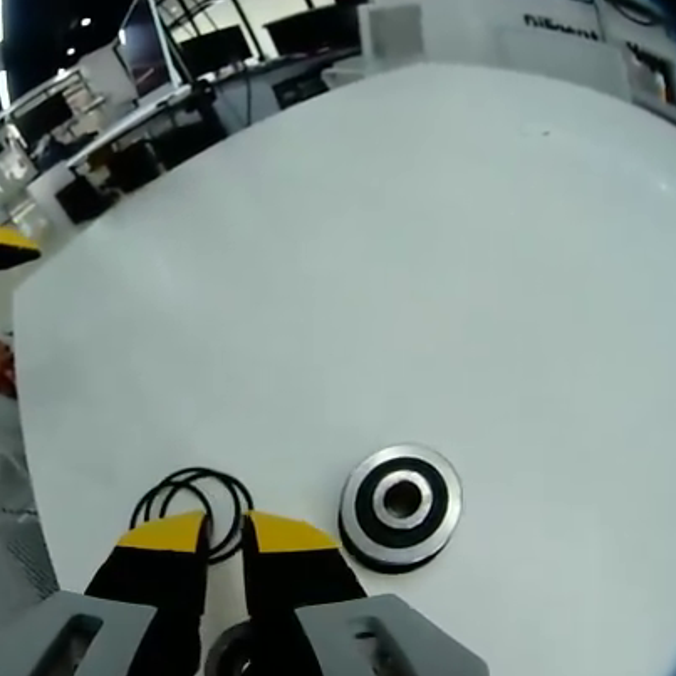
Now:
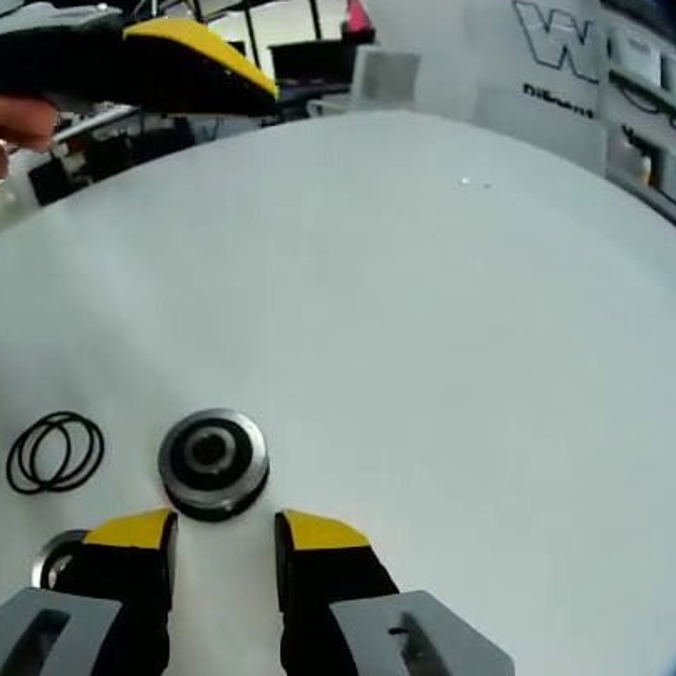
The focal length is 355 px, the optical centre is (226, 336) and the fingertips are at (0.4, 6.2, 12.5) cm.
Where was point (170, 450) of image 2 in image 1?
[354, 501]
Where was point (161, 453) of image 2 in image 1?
[343, 504]
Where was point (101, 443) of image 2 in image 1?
[247, 499]
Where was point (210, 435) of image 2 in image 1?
[400, 480]
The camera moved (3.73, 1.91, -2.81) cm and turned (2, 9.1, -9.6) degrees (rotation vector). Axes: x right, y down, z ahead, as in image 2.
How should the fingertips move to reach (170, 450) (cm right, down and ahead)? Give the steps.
Match in image 1: (354, 501)
Lens distortion: too large to triangulate
Depth ≈ 13.2 cm
Right of the camera ≈ -2.2 cm
Down from the camera ≈ 4.4 cm
From the fingertips = (right, down, depth) - fingertips = (-2.2, 4.4, 13.2) - (0.4, 6.2, 12.5) = (-2.6, -1.8, 0.7) cm
Between the fingers? maybe
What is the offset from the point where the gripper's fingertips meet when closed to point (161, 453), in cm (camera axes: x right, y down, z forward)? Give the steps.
Match in image 1: (343, 504)
Lens distortion: too large to triangulate
Depth ≈ 13.2 cm
Right of the camera ≈ -2.5 cm
Down from the camera ≈ 4.6 cm
From the fingertips = (right, down, depth) - fingertips = (-2.5, 4.6, 13.2) - (0.4, 6.2, 12.5) = (-2.9, -1.6, 0.7) cm
Between the fingers? maybe
